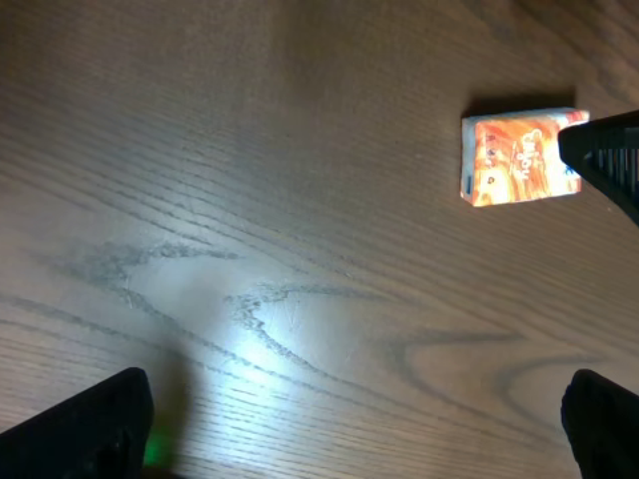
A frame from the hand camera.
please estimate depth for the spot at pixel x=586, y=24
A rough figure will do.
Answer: Approximately 26 centimeters.
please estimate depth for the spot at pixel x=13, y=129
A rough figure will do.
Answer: Approximately 25 centimeters.
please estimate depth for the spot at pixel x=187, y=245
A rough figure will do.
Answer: Approximately 28 centimeters.
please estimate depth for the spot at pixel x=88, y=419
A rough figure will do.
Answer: Approximately 8 centimeters.
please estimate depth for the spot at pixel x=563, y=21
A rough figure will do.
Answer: Approximately 25 centimeters.
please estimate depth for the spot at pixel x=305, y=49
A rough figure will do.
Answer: Approximately 25 centimeters.
